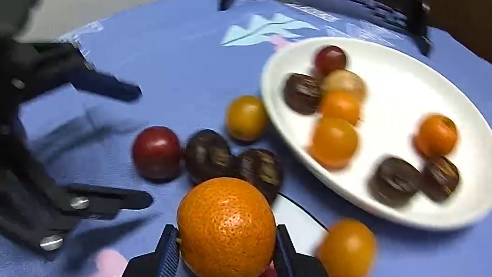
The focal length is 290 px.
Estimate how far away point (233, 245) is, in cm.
11.0
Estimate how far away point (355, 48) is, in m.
0.310
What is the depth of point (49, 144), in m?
0.241
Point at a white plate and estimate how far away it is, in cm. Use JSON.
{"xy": [406, 90], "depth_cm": 29.2}
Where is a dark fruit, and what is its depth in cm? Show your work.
Pixel: (155, 152)
Opposite edges: (156, 126), (156, 180)
Span in the image = 180 − 126 = 54 px
Real span ≈ 3.8 cm
Depth = focal length × real span ÷ span in the image = 290 × 3.8 ÷ 54 = 20.4 cm
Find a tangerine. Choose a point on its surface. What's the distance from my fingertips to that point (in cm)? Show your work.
Where the fingertips would meet: at (228, 239), depth ≈ 12.9 cm
Tangerine: at (225, 220), depth ≈ 11.3 cm
Forward = object depth − fingertip depth = 11.3 − 12.9 = -1.6 cm
Right of the fingertips ≈ -0.1 cm
Down from the fingertips ≈ -1.2 cm
Total distance = √(forward² + right² + down²) = √((-1.6)² + (-0.1)² + (-1.2)²) = 2.0 cm
